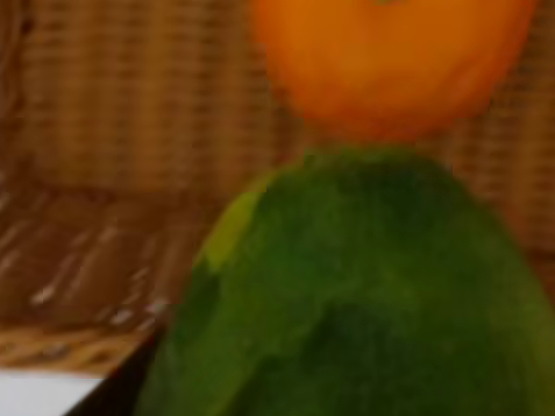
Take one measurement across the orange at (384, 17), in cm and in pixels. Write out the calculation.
True size ≈ 7.2 cm
Edge pixels: (253, 17), (531, 17)
Size in pixels = 531 - 253 = 278 px
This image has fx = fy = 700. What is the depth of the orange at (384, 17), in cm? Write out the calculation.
Distance = focal length · true size / size in pixels = 700 · 7.2 / 278 = 18.1 cm
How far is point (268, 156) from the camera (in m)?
0.233
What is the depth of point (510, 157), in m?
0.236
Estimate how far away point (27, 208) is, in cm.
22.1
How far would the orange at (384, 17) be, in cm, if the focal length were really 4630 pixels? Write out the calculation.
Distance = focal length · true size / size in pixels = 4630 · 7.2 / 278 = 119.9 cm
